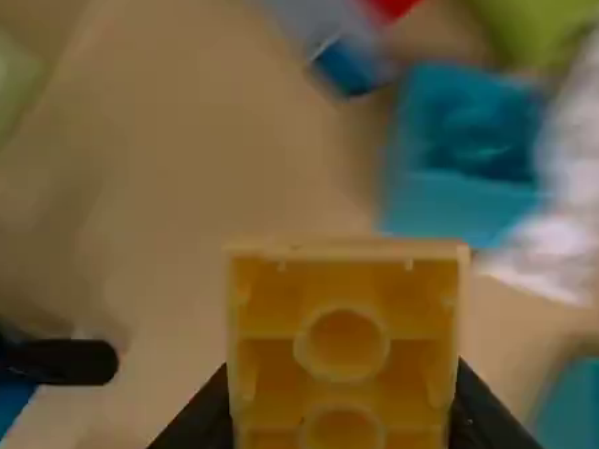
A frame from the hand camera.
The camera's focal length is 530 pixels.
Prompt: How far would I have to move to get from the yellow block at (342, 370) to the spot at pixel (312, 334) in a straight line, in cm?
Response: 0.7 centimetres

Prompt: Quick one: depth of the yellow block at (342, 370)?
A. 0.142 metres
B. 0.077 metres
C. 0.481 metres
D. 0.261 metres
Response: B. 0.077 metres

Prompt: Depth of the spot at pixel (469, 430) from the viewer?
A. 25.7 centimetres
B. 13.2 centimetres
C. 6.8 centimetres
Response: C. 6.8 centimetres

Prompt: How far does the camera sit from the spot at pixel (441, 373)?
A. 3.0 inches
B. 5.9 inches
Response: A. 3.0 inches

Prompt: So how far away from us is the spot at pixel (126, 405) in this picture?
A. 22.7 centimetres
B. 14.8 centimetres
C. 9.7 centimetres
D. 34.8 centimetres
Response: B. 14.8 centimetres

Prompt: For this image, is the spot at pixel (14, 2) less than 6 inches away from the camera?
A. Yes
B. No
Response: A. Yes

